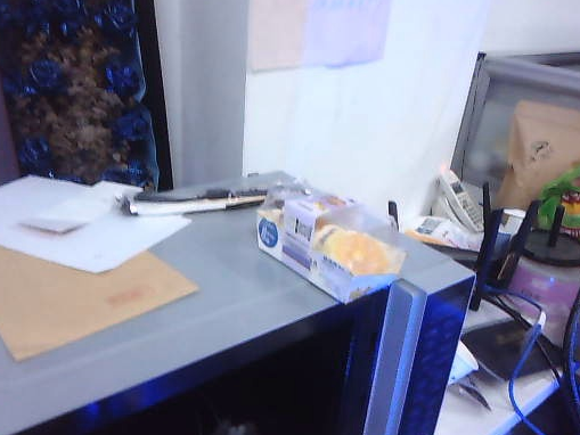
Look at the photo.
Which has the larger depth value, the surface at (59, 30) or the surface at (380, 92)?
surface at (380, 92)
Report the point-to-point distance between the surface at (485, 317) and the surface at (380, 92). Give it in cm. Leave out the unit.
44
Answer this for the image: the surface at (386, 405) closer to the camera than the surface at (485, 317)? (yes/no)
yes
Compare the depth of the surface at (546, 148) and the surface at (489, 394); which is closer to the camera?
surface at (489, 394)
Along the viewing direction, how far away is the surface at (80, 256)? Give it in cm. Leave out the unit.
46
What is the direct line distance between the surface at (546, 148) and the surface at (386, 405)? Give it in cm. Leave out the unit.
78
